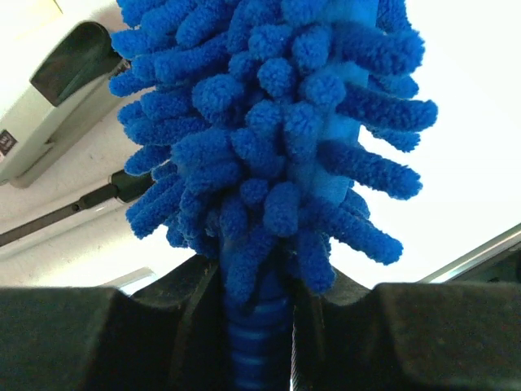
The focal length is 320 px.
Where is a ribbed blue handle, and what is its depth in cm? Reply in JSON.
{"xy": [259, 326], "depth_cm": 9.4}
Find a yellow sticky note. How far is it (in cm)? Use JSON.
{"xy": [24, 16], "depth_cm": 26.1}
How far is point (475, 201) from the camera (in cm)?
30.0
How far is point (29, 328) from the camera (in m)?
0.031
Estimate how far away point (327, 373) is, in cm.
6.6
